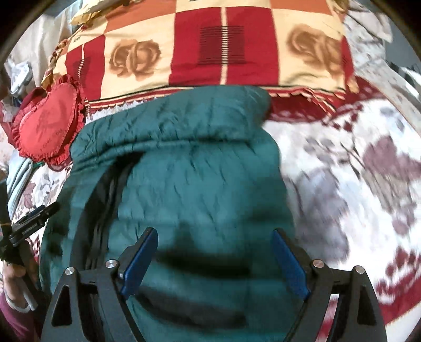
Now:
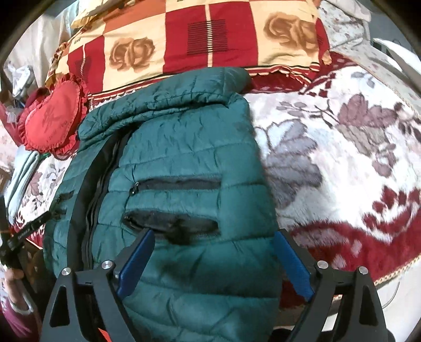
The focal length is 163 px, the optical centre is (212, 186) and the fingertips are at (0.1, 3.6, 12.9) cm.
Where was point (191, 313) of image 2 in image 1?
out of view
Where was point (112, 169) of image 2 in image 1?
[111, 219]
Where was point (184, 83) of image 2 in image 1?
[198, 109]
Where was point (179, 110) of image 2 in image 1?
[190, 144]
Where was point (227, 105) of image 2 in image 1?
[253, 148]
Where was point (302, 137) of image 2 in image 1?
[333, 197]
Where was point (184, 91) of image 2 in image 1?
[199, 121]
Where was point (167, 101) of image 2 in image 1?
[176, 133]
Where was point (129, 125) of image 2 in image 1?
[128, 155]
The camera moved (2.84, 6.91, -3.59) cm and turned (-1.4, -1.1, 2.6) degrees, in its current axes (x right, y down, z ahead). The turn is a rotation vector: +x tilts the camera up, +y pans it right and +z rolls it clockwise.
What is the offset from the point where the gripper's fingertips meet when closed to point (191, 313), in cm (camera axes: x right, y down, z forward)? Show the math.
Same point in image 1: out of view, so can't triangulate
Depth by eye: about 9.9 cm
Right of the camera: about -1.6 cm
Down from the camera: about 10.1 cm
From the fingertips = (right, down, depth) - fingertips = (-1.6, 10.1, 9.9) - (0.1, 3.6, 12.9) = (-1.7, 6.5, -3.0) cm
Between the fingers? no
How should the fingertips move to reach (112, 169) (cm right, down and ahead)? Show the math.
Same point in image 1: (111, 219)
Lens distortion: too large to triangulate
Depth by eye: about 21.4 cm
Right of the camera: about -15.1 cm
Down from the camera: about -2.5 cm
From the fingertips = (right, down, depth) - fingertips = (-15.1, -2.5, 21.4) - (0.1, 3.6, 12.9) = (-15.2, -6.1, 8.5) cm
Between the fingers? no
